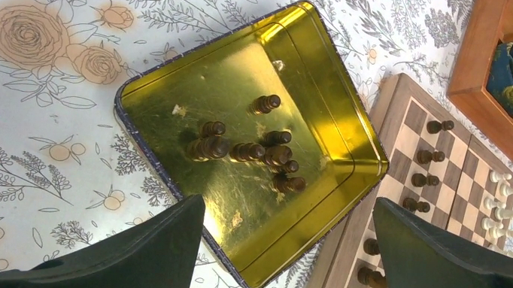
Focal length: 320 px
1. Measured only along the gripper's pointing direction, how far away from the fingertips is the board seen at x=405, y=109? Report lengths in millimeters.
Approx. 192 mm.
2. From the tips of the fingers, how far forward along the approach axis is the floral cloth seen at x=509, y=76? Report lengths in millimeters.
Approx. 248 mm.
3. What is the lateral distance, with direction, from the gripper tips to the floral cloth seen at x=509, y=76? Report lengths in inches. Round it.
Right 10 in.
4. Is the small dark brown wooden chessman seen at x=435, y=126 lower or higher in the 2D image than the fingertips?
Higher.
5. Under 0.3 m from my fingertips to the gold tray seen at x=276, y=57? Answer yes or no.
Yes.
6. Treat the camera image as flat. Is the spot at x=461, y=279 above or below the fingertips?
Below.
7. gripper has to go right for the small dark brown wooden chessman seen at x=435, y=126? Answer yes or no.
Yes.
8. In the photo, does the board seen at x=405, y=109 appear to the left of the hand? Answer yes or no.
No.
